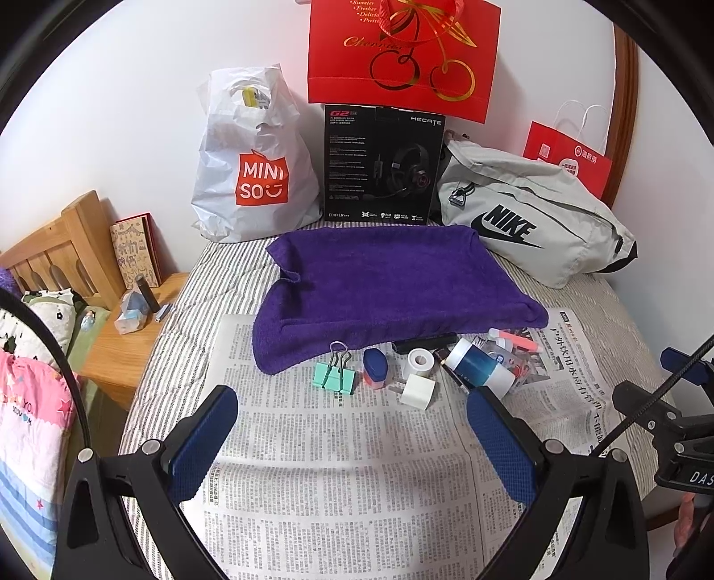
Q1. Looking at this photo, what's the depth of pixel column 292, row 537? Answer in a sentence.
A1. It's roughly 168 mm from the lens.

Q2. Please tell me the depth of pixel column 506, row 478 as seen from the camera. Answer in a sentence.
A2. The depth is 67 mm.

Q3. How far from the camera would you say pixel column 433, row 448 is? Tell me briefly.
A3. Roughly 231 mm.

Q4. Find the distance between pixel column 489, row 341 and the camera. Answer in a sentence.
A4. It's roughly 305 mm from the lens.

